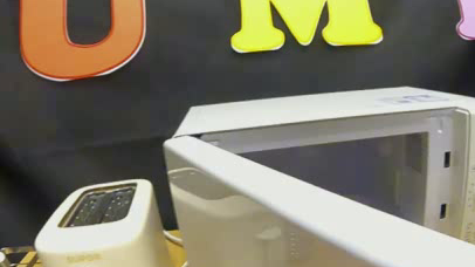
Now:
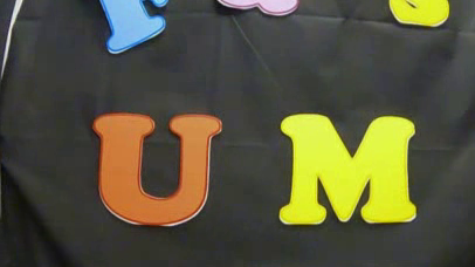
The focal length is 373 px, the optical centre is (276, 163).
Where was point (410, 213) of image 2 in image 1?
[375, 35]
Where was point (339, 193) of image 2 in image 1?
[296, 16]
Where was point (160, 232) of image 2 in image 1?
[94, 85]
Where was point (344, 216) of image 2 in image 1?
[304, 39]
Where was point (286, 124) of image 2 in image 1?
out of view
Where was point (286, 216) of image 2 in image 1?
[238, 43]
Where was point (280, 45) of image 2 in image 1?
out of view
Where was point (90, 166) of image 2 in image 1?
[9, 30]
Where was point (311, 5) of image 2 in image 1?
out of view
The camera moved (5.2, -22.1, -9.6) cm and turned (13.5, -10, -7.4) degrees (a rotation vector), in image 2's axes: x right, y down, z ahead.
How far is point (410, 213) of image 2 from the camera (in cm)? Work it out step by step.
Same point in image 1: (375, 35)
Lens distortion: too large to triangulate
Estimated depth ≈ 88.0 cm
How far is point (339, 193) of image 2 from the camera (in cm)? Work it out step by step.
Same point in image 1: (296, 16)
Lens distortion: too large to triangulate
Estimated depth ≈ 87.3 cm
